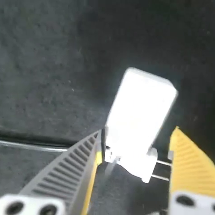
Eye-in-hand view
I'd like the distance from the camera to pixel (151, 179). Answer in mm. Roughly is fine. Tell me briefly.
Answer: Along the camera's viewing axis, pixel (151, 179) is 161 millimeters out.
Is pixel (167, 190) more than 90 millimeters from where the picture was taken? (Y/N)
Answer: Y.
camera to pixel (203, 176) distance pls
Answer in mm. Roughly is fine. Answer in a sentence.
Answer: From the viewpoint of this photo, pixel (203, 176) is 88 millimeters away.
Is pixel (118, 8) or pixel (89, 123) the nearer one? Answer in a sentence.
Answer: Of pixel (118, 8) and pixel (89, 123), the one in front from the camera's view is pixel (118, 8).
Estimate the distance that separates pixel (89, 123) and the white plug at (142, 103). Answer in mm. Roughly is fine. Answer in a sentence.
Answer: The actual distance between pixel (89, 123) and the white plug at (142, 103) is close to 42 millimeters.
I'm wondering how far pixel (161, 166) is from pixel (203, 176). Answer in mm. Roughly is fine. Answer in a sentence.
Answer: In the real scene, pixel (203, 176) and pixel (161, 166) are separated by 69 millimeters, point to point.
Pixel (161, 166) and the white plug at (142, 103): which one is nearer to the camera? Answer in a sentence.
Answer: Looking at pixel (161, 166) and the white plug at (142, 103), the camera sits closer to the white plug at (142, 103).
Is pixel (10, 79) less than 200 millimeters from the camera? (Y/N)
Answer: Y.
